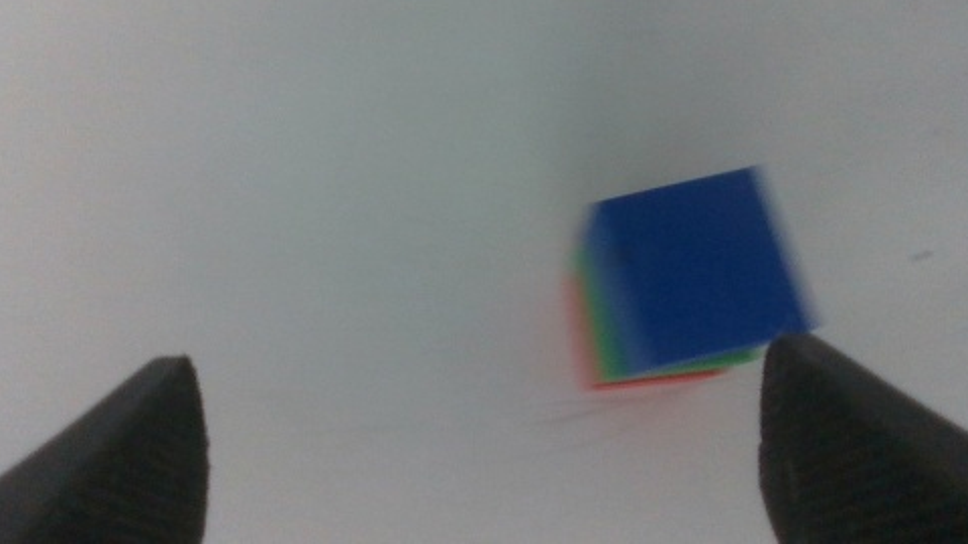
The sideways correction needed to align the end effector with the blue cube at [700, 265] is 6.5 cm to the right.
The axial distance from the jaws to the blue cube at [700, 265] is 14.3 cm.
